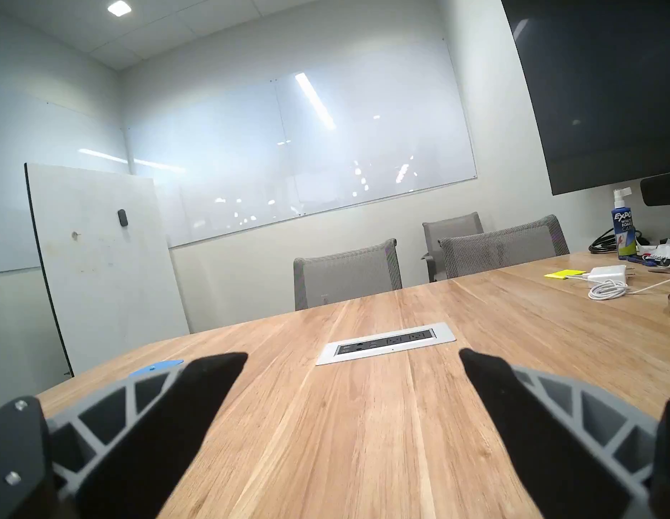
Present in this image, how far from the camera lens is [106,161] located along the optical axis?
2958mm

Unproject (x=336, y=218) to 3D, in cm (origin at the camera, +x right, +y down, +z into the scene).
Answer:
(0.6, -36.2, 302.6)

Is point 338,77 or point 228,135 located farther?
point 228,135

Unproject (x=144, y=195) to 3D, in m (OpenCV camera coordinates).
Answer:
(-1.611, -0.541, 2.872)

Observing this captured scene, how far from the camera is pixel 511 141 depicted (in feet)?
6.546

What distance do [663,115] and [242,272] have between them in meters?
3.051

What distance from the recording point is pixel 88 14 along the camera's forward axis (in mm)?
2289

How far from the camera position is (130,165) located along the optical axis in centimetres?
327.9

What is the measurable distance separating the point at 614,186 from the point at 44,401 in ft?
6.015

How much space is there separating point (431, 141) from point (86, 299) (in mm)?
2816

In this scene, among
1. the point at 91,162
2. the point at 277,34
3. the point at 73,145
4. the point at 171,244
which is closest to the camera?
the point at 73,145

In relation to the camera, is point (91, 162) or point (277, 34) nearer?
point (91, 162)

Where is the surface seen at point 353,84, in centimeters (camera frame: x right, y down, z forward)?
(15.0, -150.1, 291.7)

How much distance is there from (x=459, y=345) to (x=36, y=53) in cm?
347.1

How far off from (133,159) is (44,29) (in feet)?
4.563

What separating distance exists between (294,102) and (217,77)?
2.593 ft

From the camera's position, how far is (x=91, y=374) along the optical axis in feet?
2.930

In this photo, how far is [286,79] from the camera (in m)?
2.999

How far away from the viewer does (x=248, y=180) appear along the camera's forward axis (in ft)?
10.249

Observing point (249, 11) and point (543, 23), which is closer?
point (543, 23)

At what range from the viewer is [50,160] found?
2.330 meters

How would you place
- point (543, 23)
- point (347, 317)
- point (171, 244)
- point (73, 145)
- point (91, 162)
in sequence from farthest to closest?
point (171, 244), point (91, 162), point (73, 145), point (543, 23), point (347, 317)

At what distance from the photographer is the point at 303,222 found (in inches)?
121.04
